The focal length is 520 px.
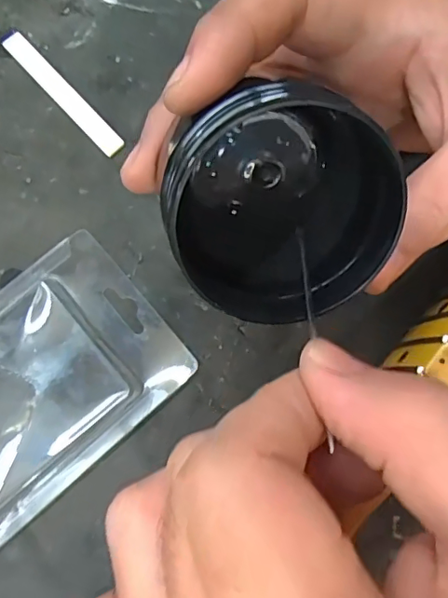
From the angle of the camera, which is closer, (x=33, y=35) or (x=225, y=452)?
(x=225, y=452)

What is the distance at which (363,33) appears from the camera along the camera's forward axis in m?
0.15

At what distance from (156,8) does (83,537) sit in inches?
9.89

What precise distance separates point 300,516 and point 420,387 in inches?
1.71

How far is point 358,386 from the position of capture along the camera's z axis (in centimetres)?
12.6

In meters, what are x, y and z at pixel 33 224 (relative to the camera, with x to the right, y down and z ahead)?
(-0.090, -0.036, 0.242)

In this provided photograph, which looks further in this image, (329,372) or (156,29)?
(156,29)

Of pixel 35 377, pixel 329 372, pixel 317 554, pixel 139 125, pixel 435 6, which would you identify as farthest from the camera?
pixel 139 125

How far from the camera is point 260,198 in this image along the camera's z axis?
0.18m

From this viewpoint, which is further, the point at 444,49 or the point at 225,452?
the point at 444,49

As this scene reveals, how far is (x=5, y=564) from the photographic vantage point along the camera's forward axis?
0.23 metres

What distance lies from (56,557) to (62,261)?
0.13 m

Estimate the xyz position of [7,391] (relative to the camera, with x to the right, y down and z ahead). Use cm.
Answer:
(-9.1, 3.8, 22.1)

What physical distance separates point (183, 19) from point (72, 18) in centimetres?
5.7

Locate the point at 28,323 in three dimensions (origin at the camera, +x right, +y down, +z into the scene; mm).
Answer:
(-83, 10, 220)

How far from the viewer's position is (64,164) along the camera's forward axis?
24.4cm

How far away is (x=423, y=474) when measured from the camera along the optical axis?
11.5 centimetres

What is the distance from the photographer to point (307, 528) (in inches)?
4.03

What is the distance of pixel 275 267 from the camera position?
0.18m

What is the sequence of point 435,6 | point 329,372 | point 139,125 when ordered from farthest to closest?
point 139,125, point 435,6, point 329,372

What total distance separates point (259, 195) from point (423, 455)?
0.322 feet

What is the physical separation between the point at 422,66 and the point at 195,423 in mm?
167

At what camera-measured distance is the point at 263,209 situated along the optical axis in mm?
180
